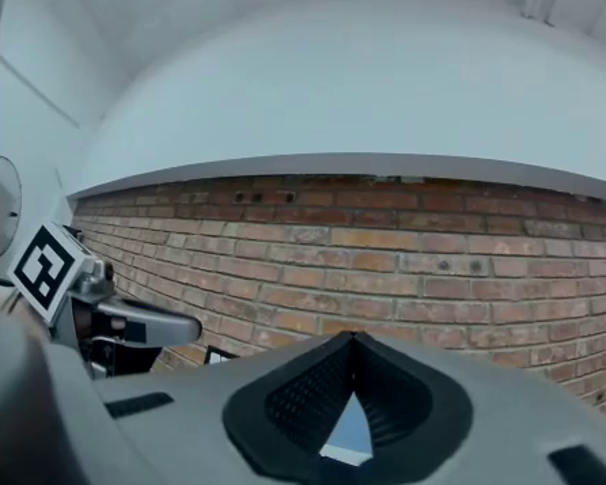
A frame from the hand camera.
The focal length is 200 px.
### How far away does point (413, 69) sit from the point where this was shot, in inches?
18.1 in

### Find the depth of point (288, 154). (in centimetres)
51.0 cm

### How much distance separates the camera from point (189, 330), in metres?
0.193 m

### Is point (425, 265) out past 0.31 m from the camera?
yes

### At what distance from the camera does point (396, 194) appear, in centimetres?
51.8 cm

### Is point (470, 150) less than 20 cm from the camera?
no

